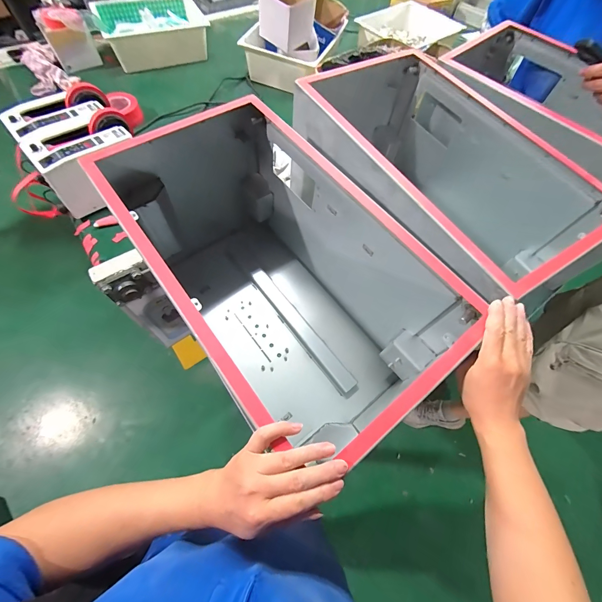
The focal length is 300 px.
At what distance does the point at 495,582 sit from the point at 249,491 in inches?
9.82

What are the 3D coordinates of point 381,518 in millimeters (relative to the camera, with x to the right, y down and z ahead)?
(319, 856, 1168)

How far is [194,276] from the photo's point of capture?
68.8 centimetres

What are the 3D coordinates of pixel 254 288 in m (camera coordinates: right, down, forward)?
(-0.110, -0.030, 0.705)

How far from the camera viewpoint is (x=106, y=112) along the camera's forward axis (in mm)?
702

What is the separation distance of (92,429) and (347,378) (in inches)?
46.31

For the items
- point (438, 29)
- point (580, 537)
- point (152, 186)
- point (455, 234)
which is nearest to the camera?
point (455, 234)

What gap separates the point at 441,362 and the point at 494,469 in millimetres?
119

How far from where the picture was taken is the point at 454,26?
1.31 meters

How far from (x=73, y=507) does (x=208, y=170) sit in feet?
1.92

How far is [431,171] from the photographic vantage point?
0.72m

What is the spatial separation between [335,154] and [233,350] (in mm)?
428

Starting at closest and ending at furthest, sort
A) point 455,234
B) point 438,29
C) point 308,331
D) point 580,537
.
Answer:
point 455,234 → point 308,331 → point 580,537 → point 438,29

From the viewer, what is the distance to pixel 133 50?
1.07 meters

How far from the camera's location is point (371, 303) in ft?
2.04

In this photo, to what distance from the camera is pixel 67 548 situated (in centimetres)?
26.1

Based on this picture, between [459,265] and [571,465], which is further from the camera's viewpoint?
[571,465]

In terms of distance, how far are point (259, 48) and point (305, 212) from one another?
824 mm

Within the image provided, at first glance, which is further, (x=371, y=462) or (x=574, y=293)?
(x=371, y=462)

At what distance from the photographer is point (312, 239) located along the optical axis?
2.069 ft

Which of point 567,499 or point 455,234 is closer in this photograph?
point 455,234

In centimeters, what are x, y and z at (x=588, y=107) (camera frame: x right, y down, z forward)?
(69.9, -46.9, 72.0)

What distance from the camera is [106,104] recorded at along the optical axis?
2.564 ft
